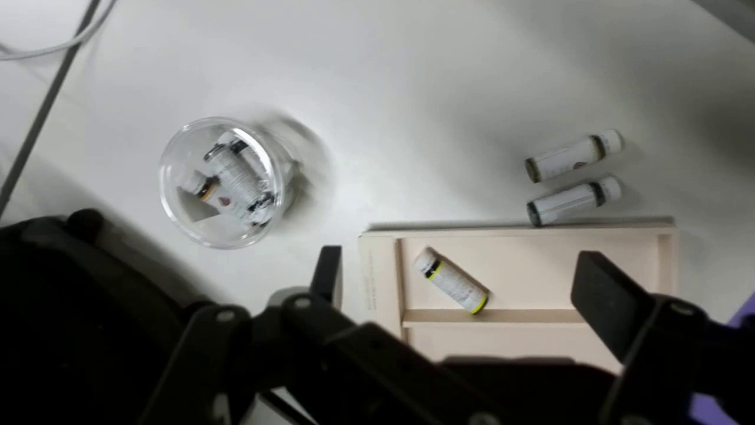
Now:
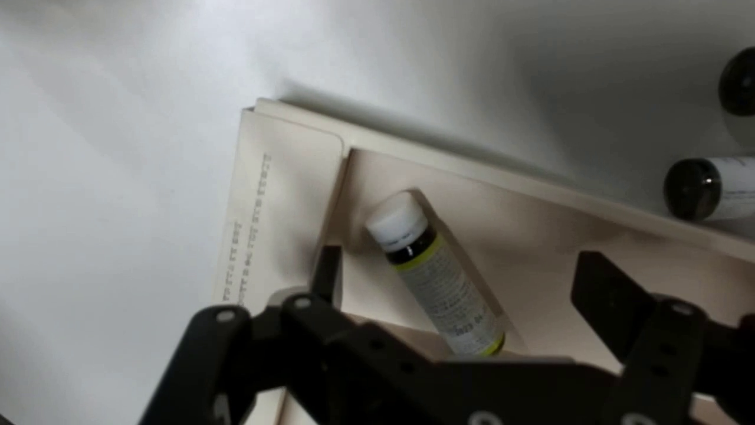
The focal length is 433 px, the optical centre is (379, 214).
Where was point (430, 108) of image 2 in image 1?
[423, 215]
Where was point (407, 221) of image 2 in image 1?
[426, 259]
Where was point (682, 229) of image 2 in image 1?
[532, 230]
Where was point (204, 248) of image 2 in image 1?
[355, 297]
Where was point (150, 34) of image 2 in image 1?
[320, 222]
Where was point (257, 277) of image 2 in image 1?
[378, 296]
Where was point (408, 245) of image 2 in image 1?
[430, 268]
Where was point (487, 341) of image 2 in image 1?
[478, 300]
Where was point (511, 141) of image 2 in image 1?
[459, 217]
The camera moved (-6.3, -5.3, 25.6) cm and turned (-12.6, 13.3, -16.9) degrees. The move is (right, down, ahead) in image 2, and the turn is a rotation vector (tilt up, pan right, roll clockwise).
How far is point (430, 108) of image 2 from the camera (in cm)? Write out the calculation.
In image 1: (423, 215)
Lens distortion: small
Without the rotation = (423, 215) rotated by (12.6, -13.3, 16.9) degrees = (335, 117)
Shift in x = 335 - 430 = -95 px
Pixels from centre = 335 - 379 = -44 px
Depth = (focal length * move right - pixels from centre * move ahead) / shift = (433 * (-6.3) - (-44) * 25.6) / (-95) = (-2727.9 - (-1126.4)) / (-95) = -1601.5 / (-95) = 16.9 cm
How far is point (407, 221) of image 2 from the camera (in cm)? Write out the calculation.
In image 1: (426, 259)
Lens distortion: small
Without the rotation = (426, 259) rotated by (12.6, -13.3, 16.9) degrees = (325, 161)
Shift in x = 325 - 407 = -82 px
Pixels from centre = 325 - 379 = -54 px
Depth = (focal length * move right - pixels from centre * move ahead) / shift = (433 * (-6.3) - (-54) * 25.6) / (-82) = (-2727.9 - (-1382.4)) / (-82) = -1345.5 / (-82) = 16.4 cm
